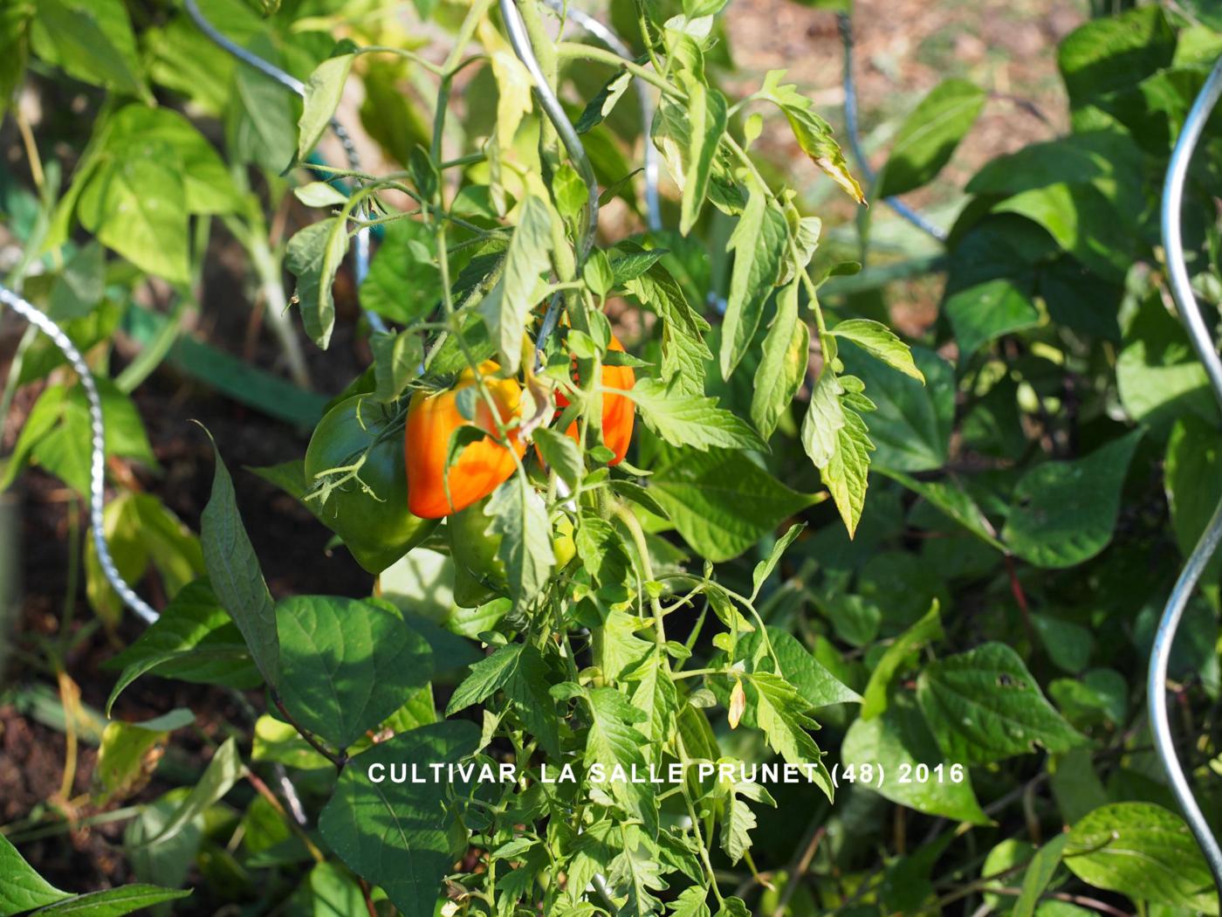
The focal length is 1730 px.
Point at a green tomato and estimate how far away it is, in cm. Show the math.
Pixel: (378, 473)
Opposite edges: (341, 401), (388, 565)
Size in the image = √((388 − 341)² + (565 − 401)²) = 171 px
True size ≈ 7.3 cm
Depth = focal length × true size / size in the image = 1730 × 7.3 / 171 = 73.9 cm
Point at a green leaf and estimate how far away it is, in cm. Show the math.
Pixel: (238, 574)
Opposite edges: (209, 434), (272, 686)
Size in the image = √((272 − 209)² + (686 − 434)²) = 260 px
True size ≈ 12.1 cm
Depth = focal length × true size / size in the image = 1730 × 12.1 / 260 = 80.5 cm
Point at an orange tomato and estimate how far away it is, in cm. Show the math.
Pixel: (473, 455)
Opposite edges: (419, 516), (498, 367)
Size in the image = √((498 − 419)² + (516 − 367)²) = 169 px
True size ≈ 6.9 cm
Depth = focal length × true size / size in the image = 1730 × 6.9 / 169 = 70.6 cm
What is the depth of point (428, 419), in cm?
69.9
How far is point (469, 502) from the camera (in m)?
0.712
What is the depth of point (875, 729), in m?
1.033
